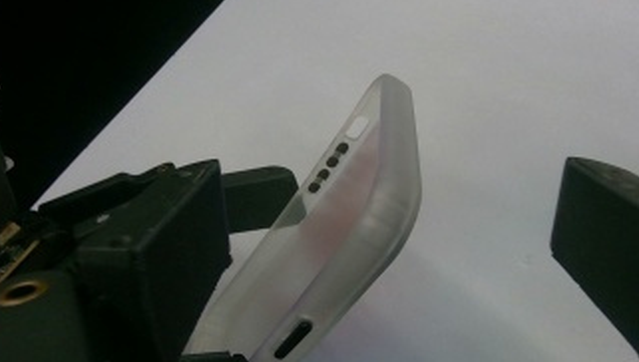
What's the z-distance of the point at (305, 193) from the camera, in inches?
Roughly 6.4 in from the viewpoint.

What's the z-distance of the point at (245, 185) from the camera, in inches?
Roughly 6.4 in from the viewpoint.

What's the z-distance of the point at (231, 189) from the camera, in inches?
Roughly 6.5 in from the viewpoint.

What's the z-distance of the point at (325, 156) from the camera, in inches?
Roughly 6.1 in from the viewpoint.

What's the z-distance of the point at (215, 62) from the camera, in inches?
Roughly 16.3 in from the viewpoint.

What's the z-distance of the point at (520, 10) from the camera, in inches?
Roughly 10.3 in from the viewpoint.

